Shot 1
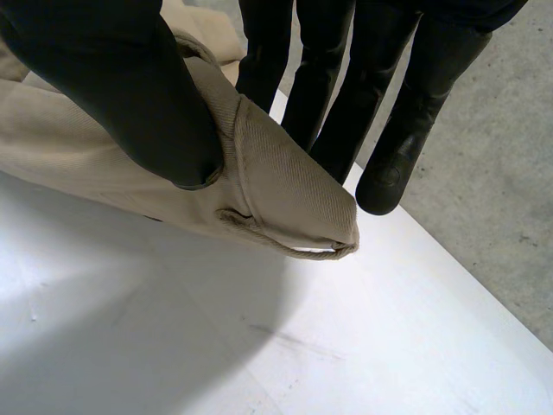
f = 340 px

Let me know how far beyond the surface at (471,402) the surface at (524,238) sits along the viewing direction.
26.6 cm
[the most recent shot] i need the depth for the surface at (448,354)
34.4 cm
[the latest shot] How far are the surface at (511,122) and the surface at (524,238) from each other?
19.7 cm
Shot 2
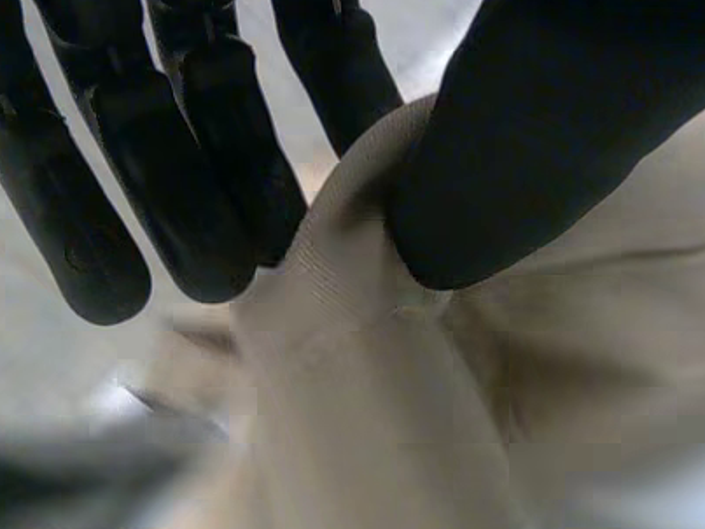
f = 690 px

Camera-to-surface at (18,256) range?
56.3 cm
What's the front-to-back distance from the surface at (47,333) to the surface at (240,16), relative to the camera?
10.1 cm
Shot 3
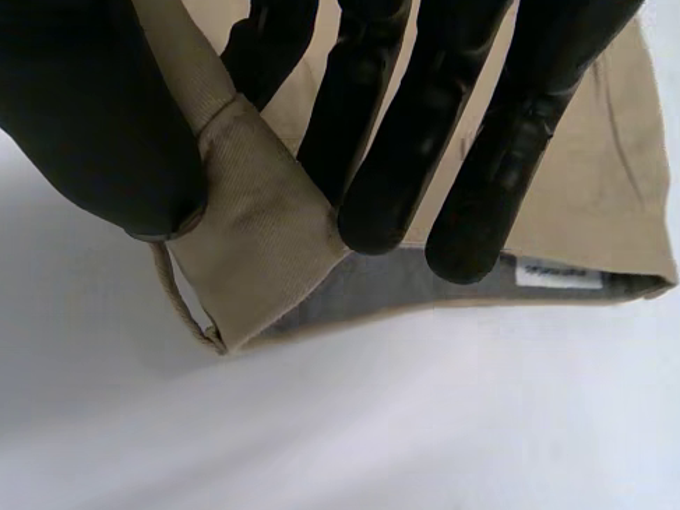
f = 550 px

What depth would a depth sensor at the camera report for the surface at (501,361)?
29.3 cm
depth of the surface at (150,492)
19.3 cm
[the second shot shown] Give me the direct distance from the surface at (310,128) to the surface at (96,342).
29.9 cm
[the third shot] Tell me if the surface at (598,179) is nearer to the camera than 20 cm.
no
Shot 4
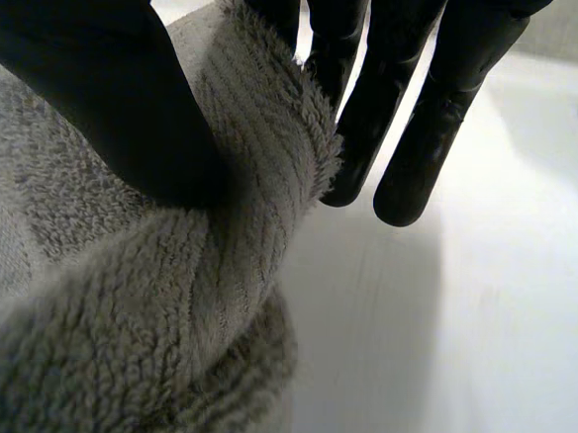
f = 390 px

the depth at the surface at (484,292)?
15.5 cm
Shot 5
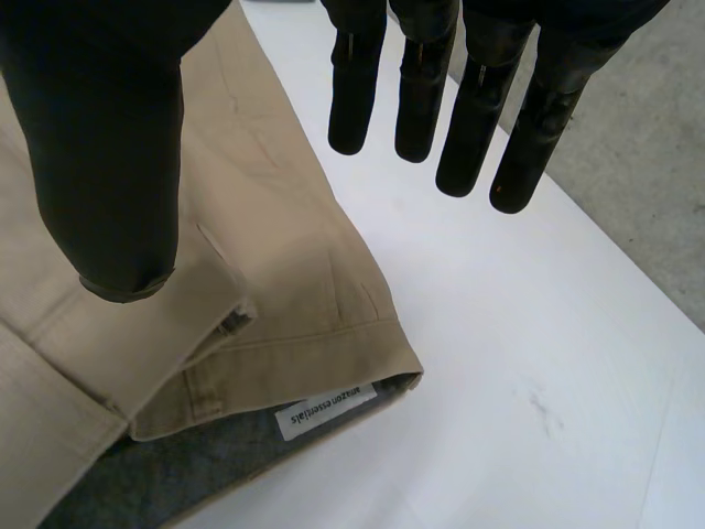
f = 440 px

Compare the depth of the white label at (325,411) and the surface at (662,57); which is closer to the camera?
the white label at (325,411)
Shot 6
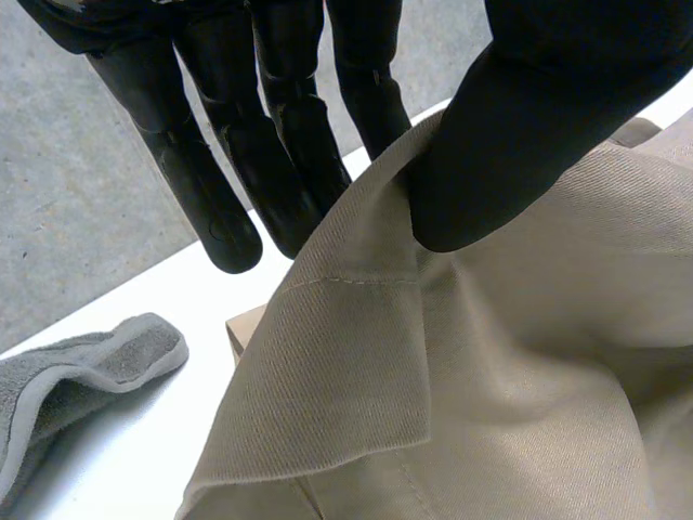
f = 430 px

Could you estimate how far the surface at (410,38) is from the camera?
86.2 cm
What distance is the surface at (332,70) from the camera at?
77.3 cm
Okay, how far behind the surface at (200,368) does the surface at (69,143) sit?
19.4 cm
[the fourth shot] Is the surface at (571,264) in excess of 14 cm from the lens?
yes
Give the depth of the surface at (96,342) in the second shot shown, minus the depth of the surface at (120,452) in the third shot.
40.3 cm
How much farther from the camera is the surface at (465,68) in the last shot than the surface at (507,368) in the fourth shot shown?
84.7 cm
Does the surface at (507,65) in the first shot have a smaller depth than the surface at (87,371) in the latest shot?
no
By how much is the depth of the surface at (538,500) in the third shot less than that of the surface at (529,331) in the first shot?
29.8 cm
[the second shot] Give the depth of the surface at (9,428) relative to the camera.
55.4 cm
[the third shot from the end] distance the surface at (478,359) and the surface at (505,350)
1.2 cm
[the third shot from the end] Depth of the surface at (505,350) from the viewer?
13.5 cm
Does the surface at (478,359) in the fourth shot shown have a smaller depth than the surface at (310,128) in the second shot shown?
yes
